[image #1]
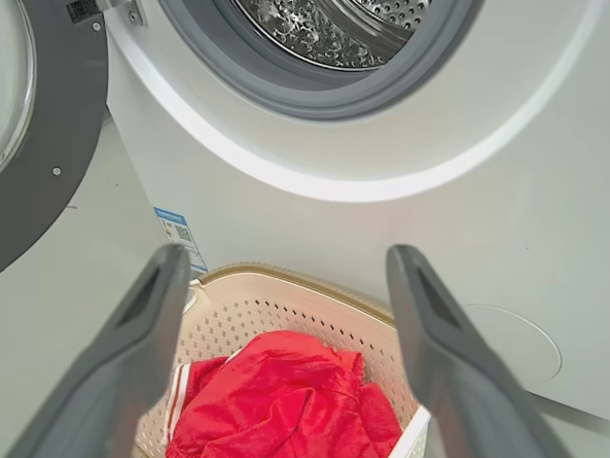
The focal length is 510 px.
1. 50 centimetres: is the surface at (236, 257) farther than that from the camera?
yes
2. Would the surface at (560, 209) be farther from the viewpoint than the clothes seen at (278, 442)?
no
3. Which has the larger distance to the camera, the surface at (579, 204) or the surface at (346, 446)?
the surface at (346, 446)
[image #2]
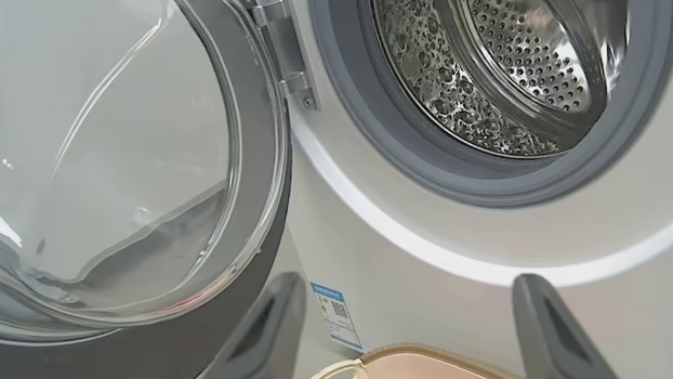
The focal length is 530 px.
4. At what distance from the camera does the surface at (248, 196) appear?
47.5 centimetres
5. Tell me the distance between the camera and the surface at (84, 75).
38.2 centimetres
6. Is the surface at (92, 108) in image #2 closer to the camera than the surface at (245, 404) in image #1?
yes
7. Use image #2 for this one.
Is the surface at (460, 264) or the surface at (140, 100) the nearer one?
the surface at (140, 100)
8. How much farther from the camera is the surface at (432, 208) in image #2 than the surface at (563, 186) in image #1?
16.8 centimetres
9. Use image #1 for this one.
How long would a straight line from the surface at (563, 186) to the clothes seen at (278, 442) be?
32.9 centimetres
